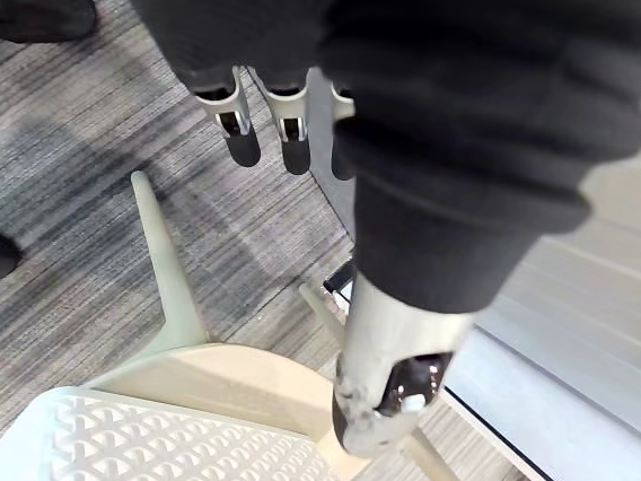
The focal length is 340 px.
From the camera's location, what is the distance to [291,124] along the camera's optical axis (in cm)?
14.2

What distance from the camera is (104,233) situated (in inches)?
21.60

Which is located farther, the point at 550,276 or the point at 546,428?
the point at 546,428

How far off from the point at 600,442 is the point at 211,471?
429mm

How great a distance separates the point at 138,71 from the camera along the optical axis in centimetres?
50.2

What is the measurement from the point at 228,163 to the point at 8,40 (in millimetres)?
303

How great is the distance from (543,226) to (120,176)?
0.599 metres

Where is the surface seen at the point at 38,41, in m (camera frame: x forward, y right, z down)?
(0.439, -0.359, -0.254)

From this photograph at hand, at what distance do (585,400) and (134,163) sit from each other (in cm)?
69.0

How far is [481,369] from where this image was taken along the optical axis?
50.0 centimetres

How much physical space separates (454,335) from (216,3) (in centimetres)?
8.4

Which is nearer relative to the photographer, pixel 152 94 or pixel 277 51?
pixel 277 51

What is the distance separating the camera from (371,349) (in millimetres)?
96

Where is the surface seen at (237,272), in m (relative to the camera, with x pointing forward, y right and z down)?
(0.665, -0.162, 0.063)

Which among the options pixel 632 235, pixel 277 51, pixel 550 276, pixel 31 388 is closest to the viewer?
pixel 277 51

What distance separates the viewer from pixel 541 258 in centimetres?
25.5

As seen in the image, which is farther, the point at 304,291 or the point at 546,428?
the point at 304,291

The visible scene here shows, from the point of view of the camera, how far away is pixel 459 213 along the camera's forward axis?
0.049m

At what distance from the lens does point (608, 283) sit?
21.6cm

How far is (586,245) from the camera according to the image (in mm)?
209

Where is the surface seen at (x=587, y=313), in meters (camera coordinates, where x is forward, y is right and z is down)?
(0.259, 0.208, 0.057)

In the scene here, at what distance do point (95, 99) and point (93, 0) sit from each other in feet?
0.411

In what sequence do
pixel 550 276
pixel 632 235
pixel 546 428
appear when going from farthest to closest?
pixel 546 428, pixel 550 276, pixel 632 235
